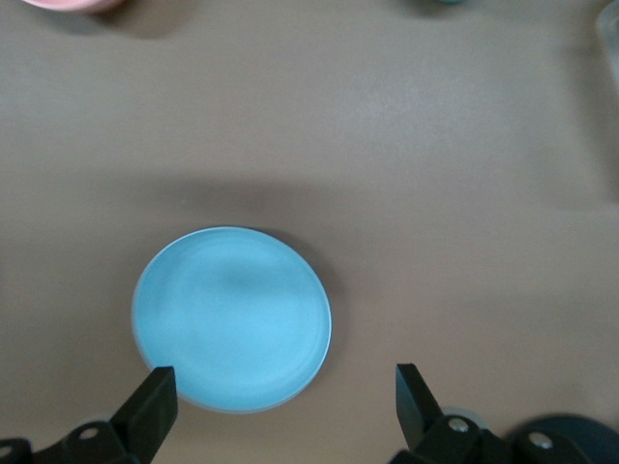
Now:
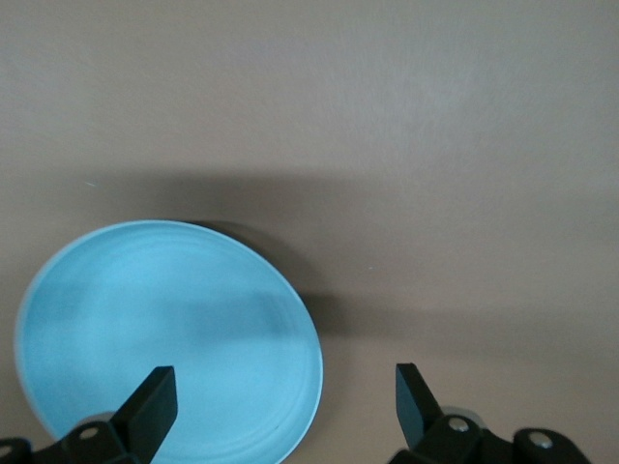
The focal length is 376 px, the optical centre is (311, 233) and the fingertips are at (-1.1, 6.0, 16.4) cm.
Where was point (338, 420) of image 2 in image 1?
[342, 362]
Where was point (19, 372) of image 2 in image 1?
[135, 333]
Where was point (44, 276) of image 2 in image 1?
[148, 271]
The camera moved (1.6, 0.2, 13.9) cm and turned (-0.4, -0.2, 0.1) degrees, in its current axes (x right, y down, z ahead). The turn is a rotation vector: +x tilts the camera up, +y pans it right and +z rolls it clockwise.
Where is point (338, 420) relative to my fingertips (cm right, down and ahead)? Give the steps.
Same point in image 1: (342, 362)
Lens distortion: small
With the camera's turn undone = (342, 362) rotated by (0.4, 0.2, -0.1) degrees = (343, 359)
Shift in y = 359 − 420 = -61 px
Pixels from centre = 359 − 233 = 126 px
Depth = (focal length × move down − pixels from centre × move ahead) / shift = (376 × 0.2 − 126 × 13.9) / (-61) = (75.2 − 1751.4) / (-61) = -1676.2 / (-61) = 27.5 cm
Right of the camera ≈ 2.0 cm
Down from the camera ≈ 13.9 cm
Offset = (right, down, depth) − fingertips = (2.0, 13.9, 27.5) − (-1.1, 6.0, 16.4) = (3.1, 7.9, 11.1) cm
Between the fingers? no
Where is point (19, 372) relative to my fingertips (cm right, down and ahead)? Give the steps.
Same point in image 1: (135, 333)
Lens distortion: small
With the camera's turn undone = (135, 333) rotated by (0.4, 0.2, -0.1) degrees = (137, 330)
Shift in x = 137 − 19 = 118 px
Pixels from centre = 137 − 311 = -174 px
Depth = (focal length × move right − pixels from centre × move ahead) / shift = (376 × 1.6 − (-174) × 13.9) / 118 = (601.6 − (-2418.6)) / 118 = 3020.2 / 118 = 25.6 cm
Right of the camera ≈ -20.2 cm
Down from the camera ≈ 9.6 cm
Offset = (right, down, depth) − fingertips = (-20.2, 9.6, 25.6) − (-1.1, 6.0, 16.4) = (-19.1, 3.6, 9.2) cm
Between the fingers? no
